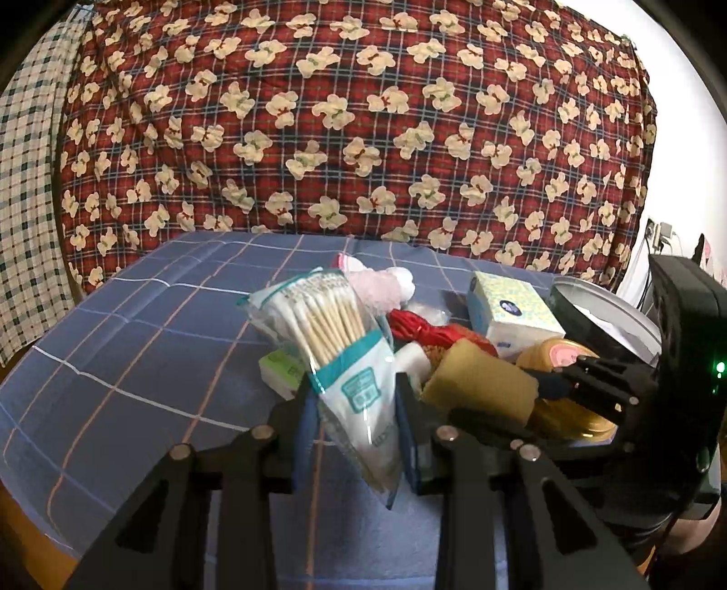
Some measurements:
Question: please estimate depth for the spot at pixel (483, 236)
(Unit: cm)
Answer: 56.3 cm.

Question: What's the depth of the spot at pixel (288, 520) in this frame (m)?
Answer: 0.116 m.

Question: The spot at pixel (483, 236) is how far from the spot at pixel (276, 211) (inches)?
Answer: 17.8 in.

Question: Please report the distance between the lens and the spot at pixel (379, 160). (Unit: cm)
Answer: 46.1 cm.

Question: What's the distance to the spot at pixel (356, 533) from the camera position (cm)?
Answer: 11.4 cm.

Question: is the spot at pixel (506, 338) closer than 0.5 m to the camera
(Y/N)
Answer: Y.

